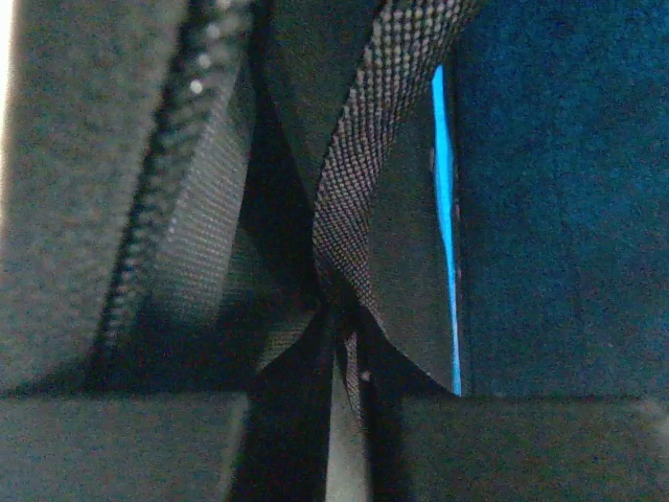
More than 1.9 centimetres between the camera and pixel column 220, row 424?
yes
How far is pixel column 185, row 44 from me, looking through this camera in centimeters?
6.0 centimetres
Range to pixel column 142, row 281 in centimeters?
7.1 centimetres
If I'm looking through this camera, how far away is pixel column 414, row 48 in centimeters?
8.1 centimetres
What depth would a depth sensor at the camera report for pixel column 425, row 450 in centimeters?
3.3 centimetres
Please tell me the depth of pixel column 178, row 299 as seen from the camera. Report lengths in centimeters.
8.5 centimetres
